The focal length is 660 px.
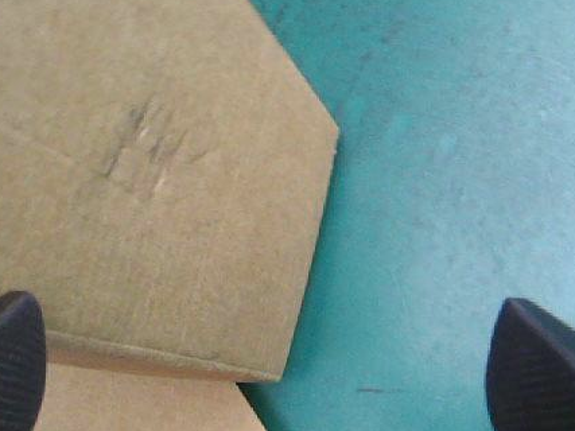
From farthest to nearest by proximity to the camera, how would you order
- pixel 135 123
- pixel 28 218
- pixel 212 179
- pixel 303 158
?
pixel 303 158 → pixel 212 179 → pixel 135 123 → pixel 28 218

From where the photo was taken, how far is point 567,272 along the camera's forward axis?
0.787 feet

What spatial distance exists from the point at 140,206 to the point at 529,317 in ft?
0.294

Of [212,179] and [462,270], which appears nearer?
[212,179]

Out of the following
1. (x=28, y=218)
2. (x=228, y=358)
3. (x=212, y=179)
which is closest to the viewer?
(x=28, y=218)

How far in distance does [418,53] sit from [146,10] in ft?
0.514

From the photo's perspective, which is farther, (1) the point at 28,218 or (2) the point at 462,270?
(2) the point at 462,270

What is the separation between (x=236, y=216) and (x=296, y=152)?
0.045 meters

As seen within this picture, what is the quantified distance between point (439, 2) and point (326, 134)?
0.077 meters

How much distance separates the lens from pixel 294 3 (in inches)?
11.88

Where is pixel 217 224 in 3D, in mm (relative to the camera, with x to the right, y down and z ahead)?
(-20, 3, 194)

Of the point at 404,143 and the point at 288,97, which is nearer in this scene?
the point at 288,97

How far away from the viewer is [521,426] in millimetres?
113

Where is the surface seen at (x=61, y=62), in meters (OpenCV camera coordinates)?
(-0.044, -0.030, 0.128)

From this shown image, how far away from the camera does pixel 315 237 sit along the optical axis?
267 mm

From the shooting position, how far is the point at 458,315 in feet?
0.815

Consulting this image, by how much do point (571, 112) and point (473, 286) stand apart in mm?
74

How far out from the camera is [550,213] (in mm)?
246

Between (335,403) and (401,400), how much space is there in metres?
0.025

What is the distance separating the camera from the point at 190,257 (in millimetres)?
183

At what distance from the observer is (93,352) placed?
154 millimetres

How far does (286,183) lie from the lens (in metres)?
0.233

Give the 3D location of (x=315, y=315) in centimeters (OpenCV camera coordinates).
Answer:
(1.1, 3.9, 26.6)
